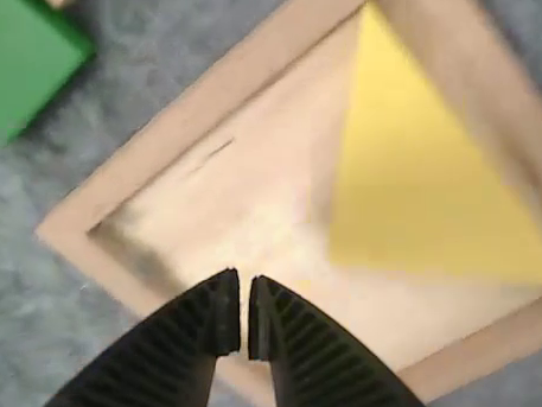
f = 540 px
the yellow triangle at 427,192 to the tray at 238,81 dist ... 61 mm
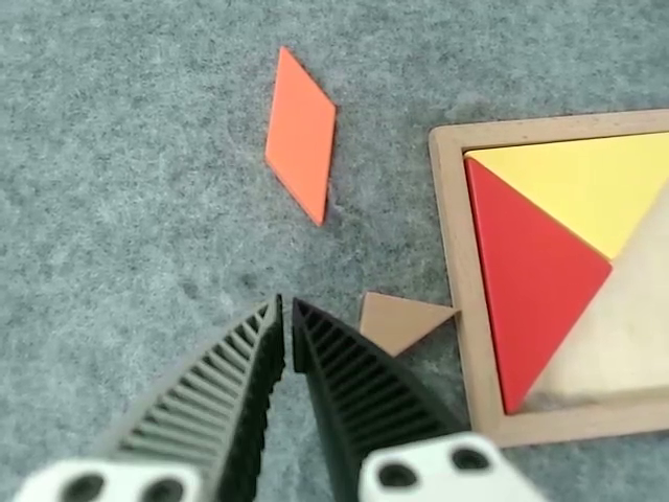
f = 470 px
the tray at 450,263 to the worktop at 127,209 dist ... 123 mm
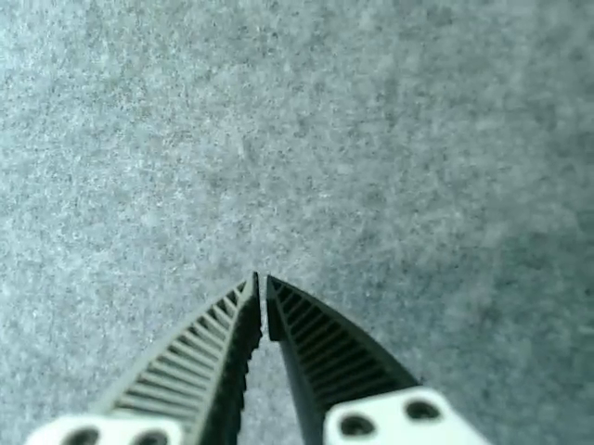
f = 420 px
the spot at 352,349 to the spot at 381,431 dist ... 25 mm
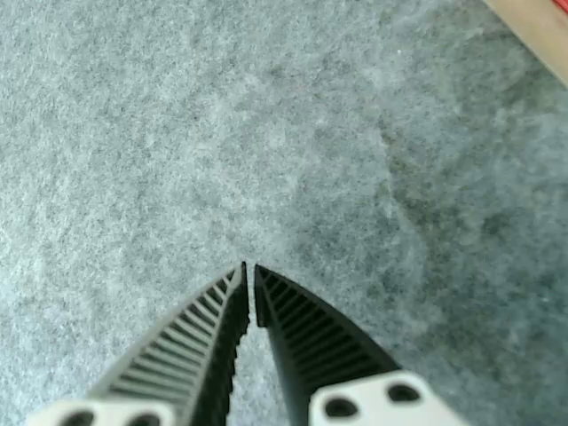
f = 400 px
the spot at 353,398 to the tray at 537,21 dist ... 125 mm
